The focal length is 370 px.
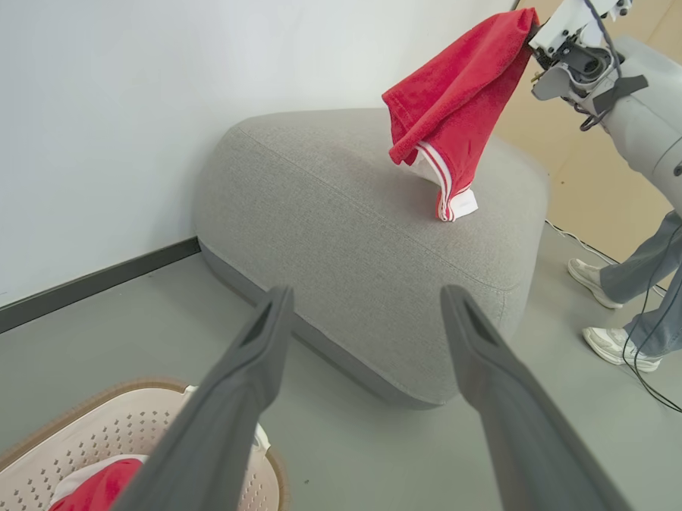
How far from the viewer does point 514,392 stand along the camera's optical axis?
78mm

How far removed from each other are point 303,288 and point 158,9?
1.345 feet

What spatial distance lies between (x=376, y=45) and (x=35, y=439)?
939 mm

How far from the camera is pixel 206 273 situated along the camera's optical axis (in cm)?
76.1

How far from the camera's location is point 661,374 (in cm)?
101.7

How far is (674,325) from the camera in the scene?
2.809ft

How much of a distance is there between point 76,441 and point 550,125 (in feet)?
6.29

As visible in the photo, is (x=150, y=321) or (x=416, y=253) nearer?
(x=416, y=253)

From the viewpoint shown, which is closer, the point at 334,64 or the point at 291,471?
the point at 291,471

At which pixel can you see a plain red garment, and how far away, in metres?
(454,103), 0.414 metres

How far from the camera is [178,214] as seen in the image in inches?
28.45

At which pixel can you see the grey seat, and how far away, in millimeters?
(359,209), 524 millimeters

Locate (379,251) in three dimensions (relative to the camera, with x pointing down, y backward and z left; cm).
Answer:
(-0.6, -51.0, -5.3)

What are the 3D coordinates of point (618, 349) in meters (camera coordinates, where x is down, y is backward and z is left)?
(0.265, -0.978, -0.776)

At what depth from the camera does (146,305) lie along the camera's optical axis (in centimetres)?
65.4

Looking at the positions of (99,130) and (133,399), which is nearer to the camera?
(133,399)

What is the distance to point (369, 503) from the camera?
1.737ft

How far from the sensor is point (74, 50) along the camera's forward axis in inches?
16.48

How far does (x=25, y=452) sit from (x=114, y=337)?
271 millimetres
